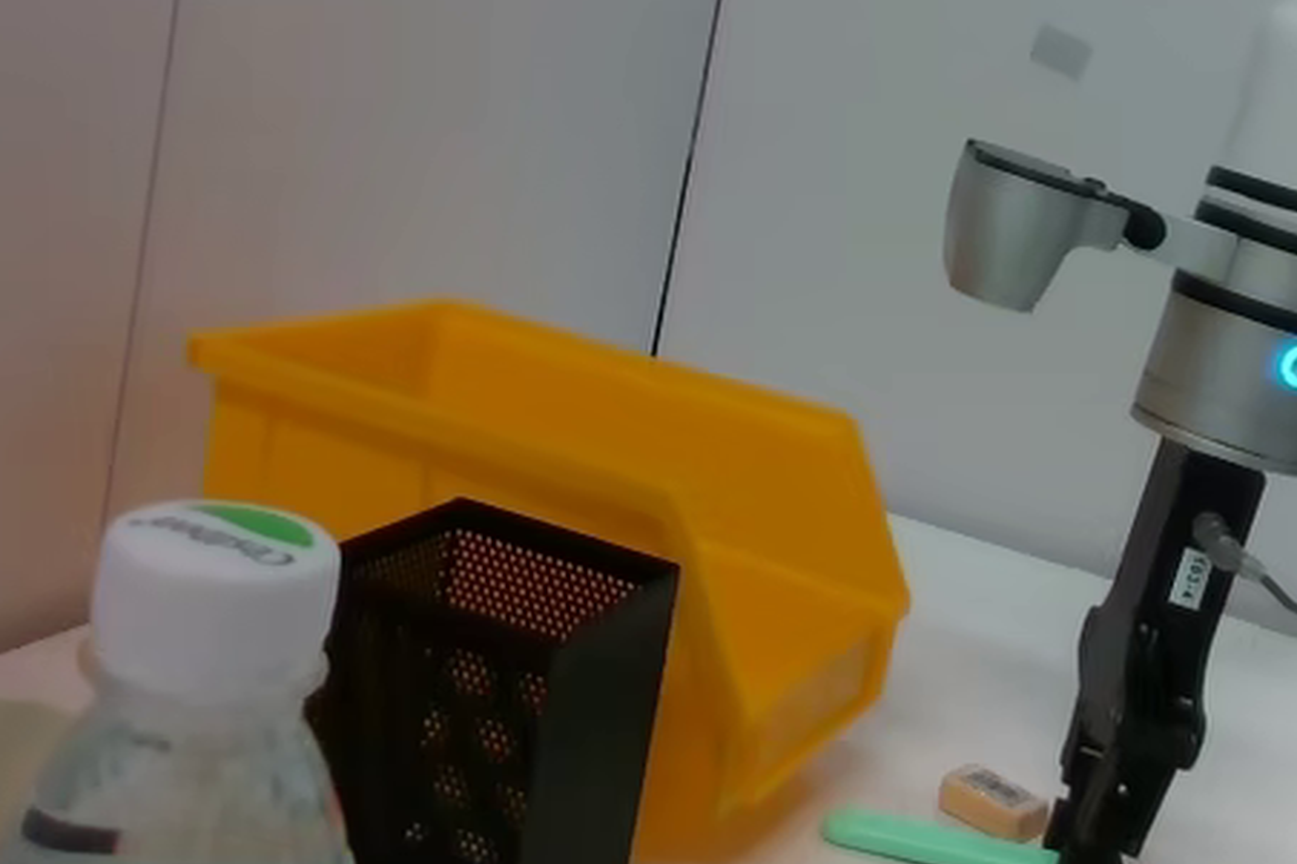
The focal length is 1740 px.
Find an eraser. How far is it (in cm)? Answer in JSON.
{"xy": [994, 799], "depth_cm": 59.3}
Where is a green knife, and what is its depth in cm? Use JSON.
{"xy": [922, 848], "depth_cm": 56.6}
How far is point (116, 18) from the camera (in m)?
0.575
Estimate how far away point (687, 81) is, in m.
0.971
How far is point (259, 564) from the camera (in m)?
0.234
